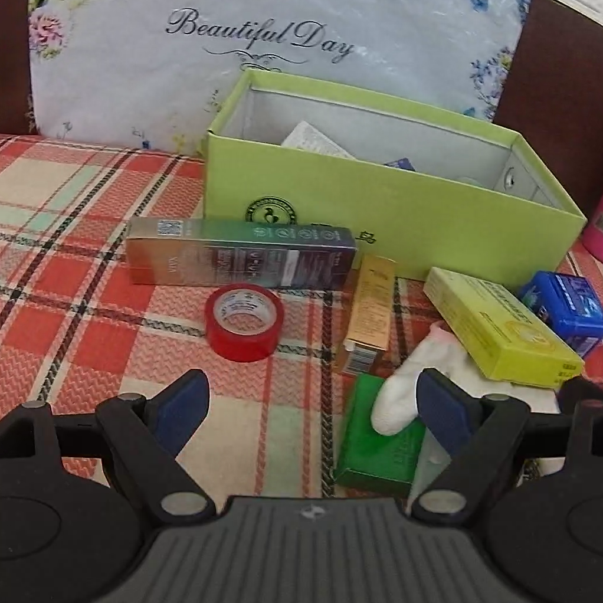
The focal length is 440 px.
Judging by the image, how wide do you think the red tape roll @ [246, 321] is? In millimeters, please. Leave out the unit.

44

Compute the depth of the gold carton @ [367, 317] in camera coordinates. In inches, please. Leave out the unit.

9.8

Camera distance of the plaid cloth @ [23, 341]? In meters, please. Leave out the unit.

0.217

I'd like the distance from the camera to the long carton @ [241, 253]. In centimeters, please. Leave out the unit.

27.1

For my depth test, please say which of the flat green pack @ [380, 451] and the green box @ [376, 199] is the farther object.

green box

